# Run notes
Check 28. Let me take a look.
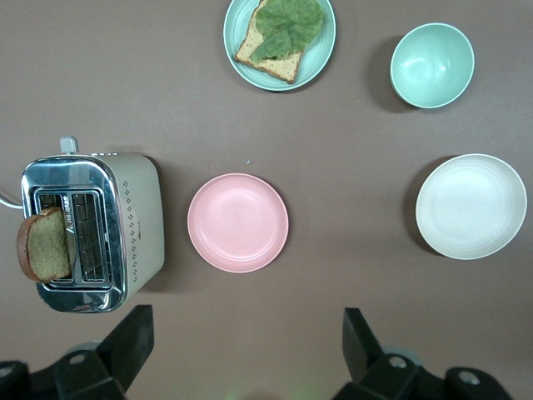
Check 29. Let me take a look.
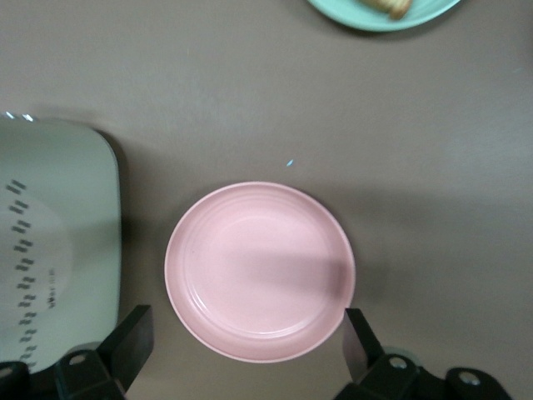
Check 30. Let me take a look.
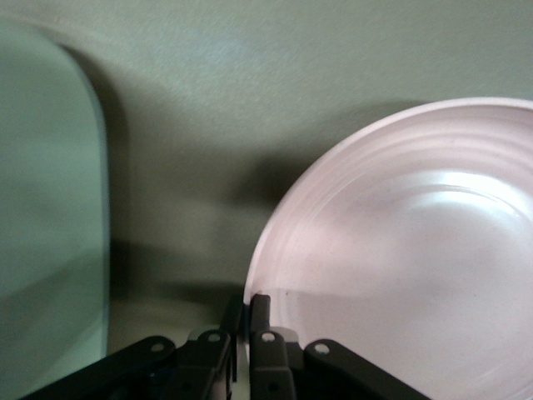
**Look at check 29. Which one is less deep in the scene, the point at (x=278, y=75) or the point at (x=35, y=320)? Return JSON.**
{"estimate": "point at (x=35, y=320)"}

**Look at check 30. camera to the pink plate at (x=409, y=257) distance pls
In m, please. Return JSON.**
{"estimate_m": 0.170}

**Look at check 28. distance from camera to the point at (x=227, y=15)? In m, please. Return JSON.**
{"estimate_m": 0.566}

